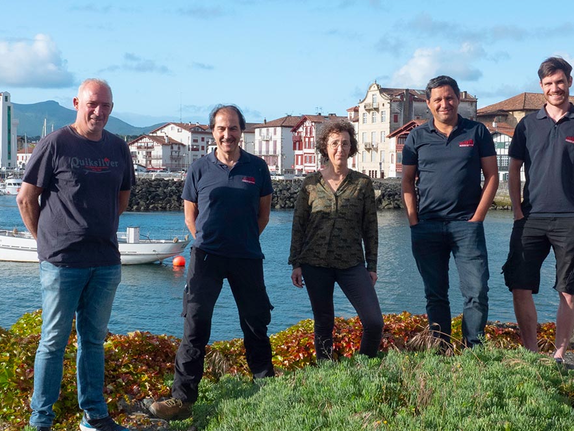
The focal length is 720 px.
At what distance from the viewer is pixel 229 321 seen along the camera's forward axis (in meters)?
20.1

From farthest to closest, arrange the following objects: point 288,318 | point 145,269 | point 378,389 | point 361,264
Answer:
point 145,269 > point 288,318 > point 361,264 > point 378,389

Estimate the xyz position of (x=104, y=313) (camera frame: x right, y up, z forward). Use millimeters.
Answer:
(-1246, -666, 4884)

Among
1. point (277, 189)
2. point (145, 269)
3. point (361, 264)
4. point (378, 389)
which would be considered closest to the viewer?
point (378, 389)

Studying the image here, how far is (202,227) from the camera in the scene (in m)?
5.37

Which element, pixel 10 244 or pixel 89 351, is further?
pixel 10 244

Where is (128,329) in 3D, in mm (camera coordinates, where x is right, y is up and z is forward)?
(-4439, -3195, 19979)

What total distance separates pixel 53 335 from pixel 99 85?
1684 millimetres

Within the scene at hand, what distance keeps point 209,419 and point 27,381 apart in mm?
1435

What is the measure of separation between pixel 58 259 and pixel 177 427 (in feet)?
4.97

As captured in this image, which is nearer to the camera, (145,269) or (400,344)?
(400,344)

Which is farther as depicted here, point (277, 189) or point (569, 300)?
point (277, 189)

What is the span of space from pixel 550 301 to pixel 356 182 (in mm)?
19257

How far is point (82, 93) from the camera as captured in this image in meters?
4.73

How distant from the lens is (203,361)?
18.2ft

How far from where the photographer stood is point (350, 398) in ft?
15.1

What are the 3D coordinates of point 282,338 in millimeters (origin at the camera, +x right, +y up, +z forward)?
(-47, -1165, 6828)

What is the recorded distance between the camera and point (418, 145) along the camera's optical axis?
597 cm

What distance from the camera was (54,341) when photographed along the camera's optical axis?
4705 mm

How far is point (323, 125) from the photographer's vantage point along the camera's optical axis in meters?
6.04

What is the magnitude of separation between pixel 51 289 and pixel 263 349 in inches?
68.7

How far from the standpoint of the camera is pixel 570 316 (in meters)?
6.27

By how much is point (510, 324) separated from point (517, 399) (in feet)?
12.4
